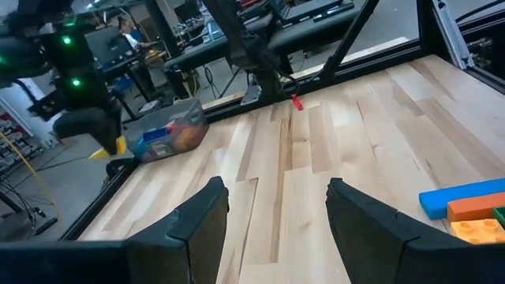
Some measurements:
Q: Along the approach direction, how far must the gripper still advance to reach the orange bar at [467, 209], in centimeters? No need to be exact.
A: 9 cm.
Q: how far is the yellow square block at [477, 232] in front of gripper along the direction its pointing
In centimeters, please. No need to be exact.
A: 7 cm.
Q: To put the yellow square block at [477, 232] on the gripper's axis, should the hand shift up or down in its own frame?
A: Down.
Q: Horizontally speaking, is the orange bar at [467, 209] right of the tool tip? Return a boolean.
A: True
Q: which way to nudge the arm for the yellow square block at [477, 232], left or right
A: Right.
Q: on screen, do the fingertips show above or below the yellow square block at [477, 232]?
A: Above.
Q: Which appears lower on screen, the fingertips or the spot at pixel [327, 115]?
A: The fingertips.
